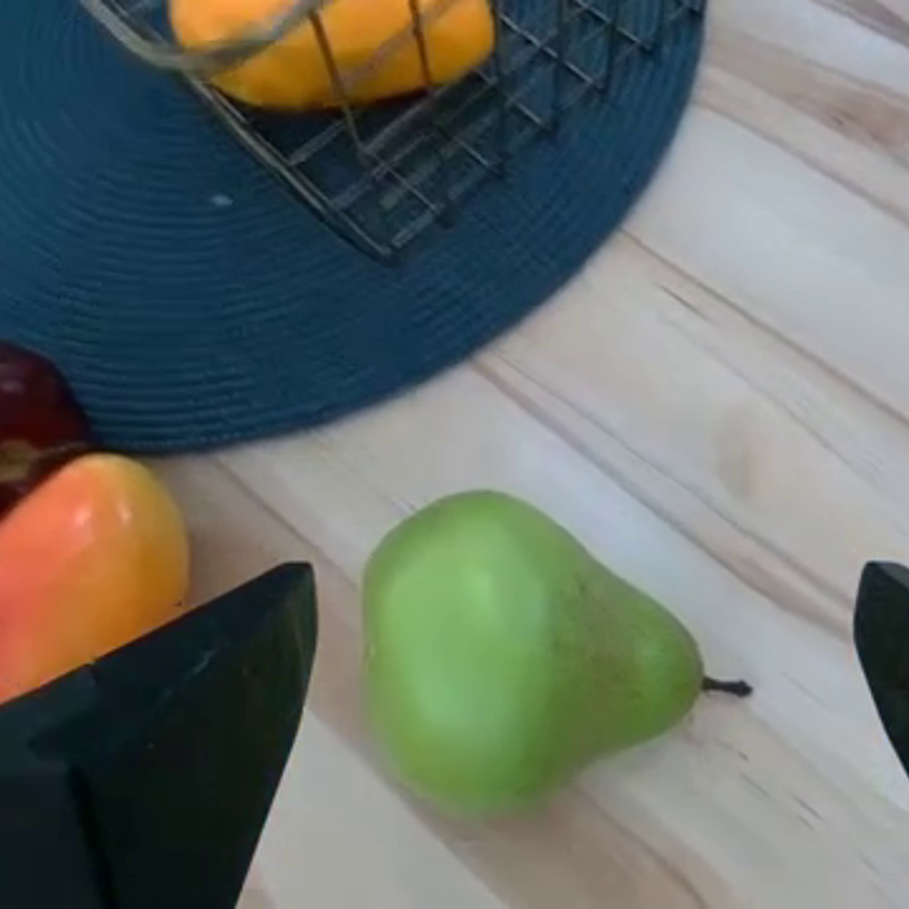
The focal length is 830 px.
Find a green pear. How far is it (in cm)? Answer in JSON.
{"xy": [518, 650], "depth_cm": 17.4}
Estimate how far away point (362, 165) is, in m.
0.30
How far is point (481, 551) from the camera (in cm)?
18.1
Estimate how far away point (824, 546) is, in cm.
23.6
